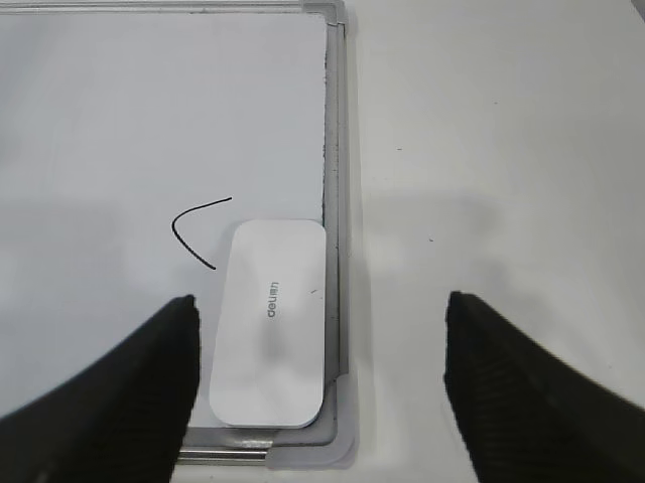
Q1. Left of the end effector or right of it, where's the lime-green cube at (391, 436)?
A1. I can't spot any lime-green cube.

